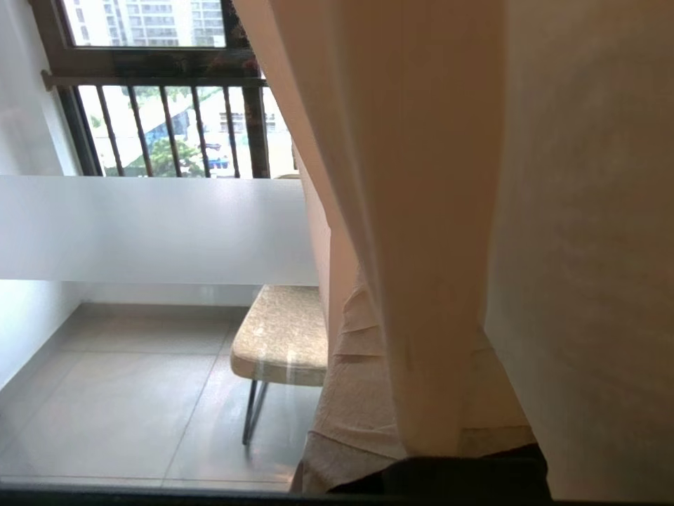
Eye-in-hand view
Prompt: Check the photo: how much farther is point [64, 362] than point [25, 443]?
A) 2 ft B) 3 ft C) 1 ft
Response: C

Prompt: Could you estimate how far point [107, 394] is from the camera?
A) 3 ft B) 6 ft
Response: B

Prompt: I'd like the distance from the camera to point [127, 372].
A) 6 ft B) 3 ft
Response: A

